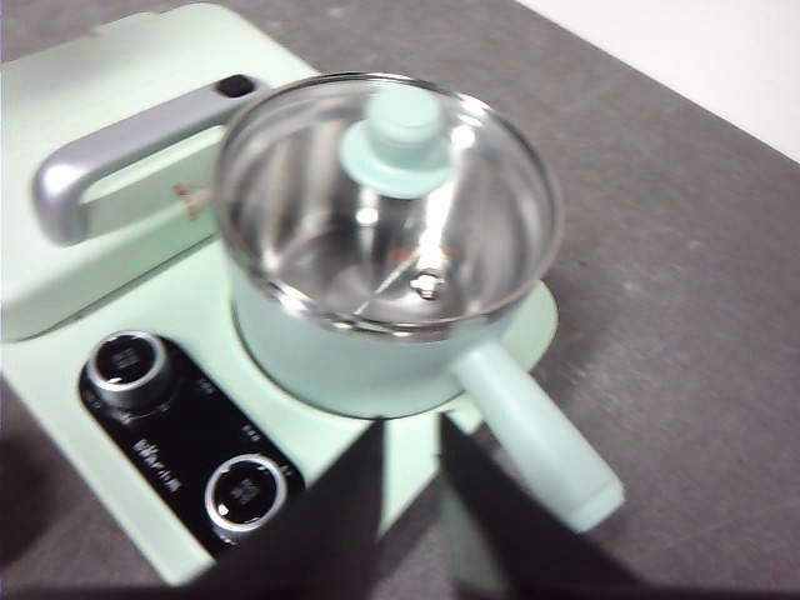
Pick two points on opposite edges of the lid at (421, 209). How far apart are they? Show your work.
Actual size: about 15.4 cm
Edges: (215, 182), (558, 227)
Apparent size = sqrt((558 - 215)^2 + (227 - 182)^2) = 346 px
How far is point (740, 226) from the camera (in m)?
0.503
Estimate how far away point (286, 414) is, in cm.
28.1
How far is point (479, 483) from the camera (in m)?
0.090
